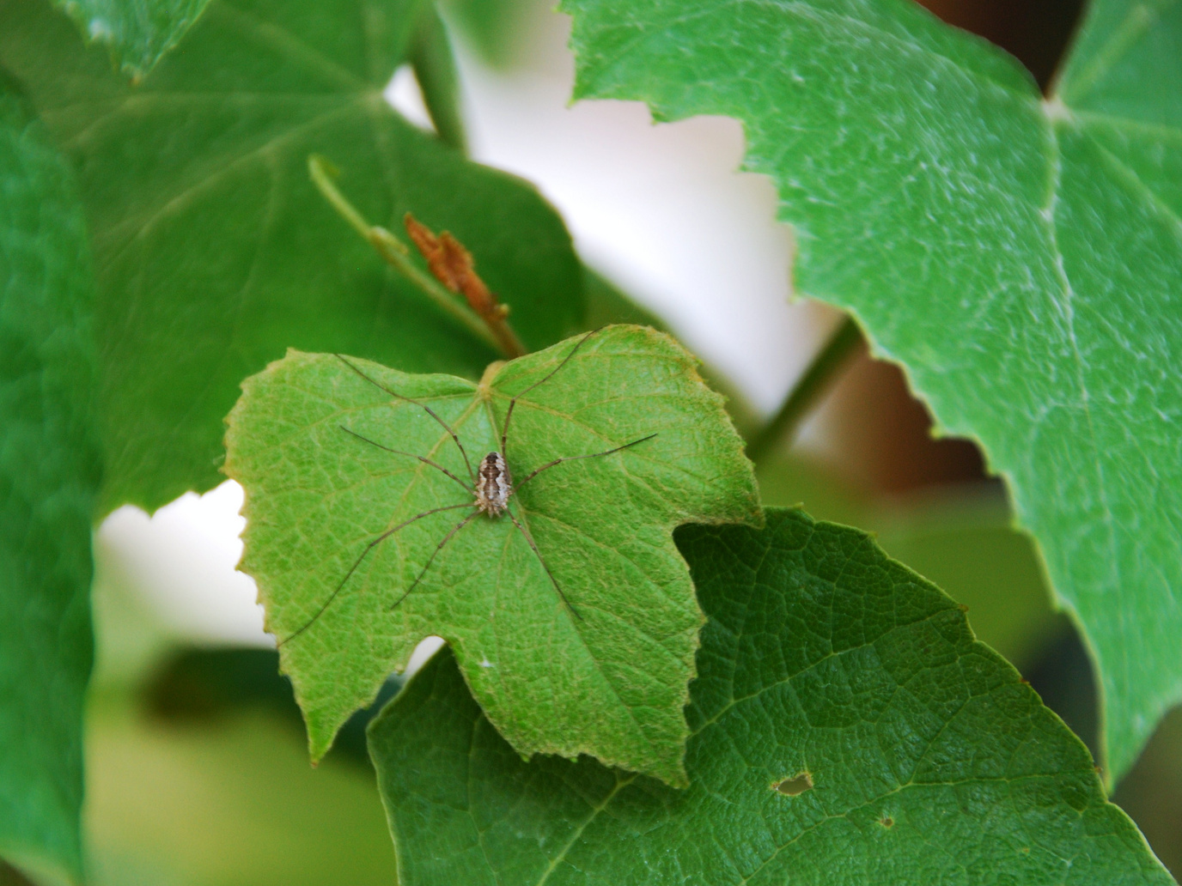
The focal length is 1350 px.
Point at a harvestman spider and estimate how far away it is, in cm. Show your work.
Pixel: (478, 484)
Edge pixels: (281, 642), (592, 335)
Apparent span = sqrt((592 - 281)^2 + (642 - 335)^2) = 437 px
True span: about 3.5 cm
Distance = focal length * true span / apparent span = 1350 * 3.5 / 437 = 10.8 cm
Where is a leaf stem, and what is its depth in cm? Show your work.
Pixel: (399, 255)
Edge pixels: (307, 160), (510, 357)
Apparent span = sqrt((510 - 307)^2 + (357 - 160)^2) = 283 px
True span: about 2.5 cm
Distance = focal length * true span / apparent span = 1350 * 2.5 / 283 = 11.9 cm
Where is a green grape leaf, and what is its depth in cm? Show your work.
Pixel: (511, 574)
Edge pixels: (228, 470), (761, 517)
Apparent span = sqrt((761 - 228)^2 + (517 - 470)^2) = 535 px
True span: about 4.1 cm
Distance = focal length * true span / apparent span = 1350 * 4.1 / 535 = 10.3 cm
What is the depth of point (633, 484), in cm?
10.4
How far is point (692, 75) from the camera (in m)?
0.11
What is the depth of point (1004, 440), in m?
0.10
